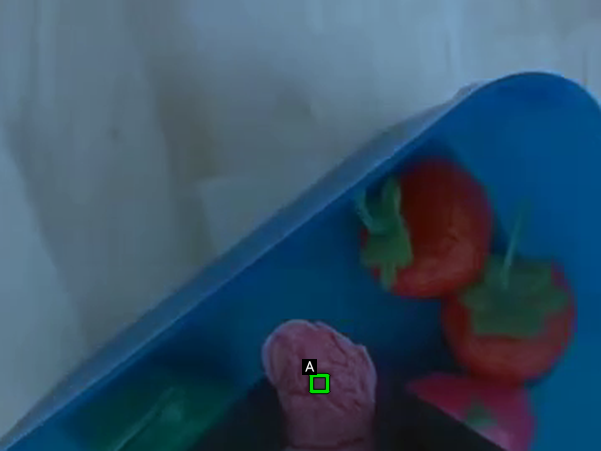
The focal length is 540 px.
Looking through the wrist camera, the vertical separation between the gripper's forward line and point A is 0.3 inches up.
